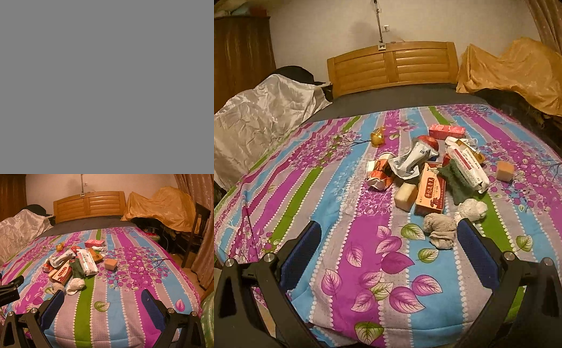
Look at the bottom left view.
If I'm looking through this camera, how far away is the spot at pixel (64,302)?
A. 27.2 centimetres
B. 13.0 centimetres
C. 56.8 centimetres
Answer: A
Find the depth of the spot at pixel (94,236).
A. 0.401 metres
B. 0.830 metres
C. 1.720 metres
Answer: B
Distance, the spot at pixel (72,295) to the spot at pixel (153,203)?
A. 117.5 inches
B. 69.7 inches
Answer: B
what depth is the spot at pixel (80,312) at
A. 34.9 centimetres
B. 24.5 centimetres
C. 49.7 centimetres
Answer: B
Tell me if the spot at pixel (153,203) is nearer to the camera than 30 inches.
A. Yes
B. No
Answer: B
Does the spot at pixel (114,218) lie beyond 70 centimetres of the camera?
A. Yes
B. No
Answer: A
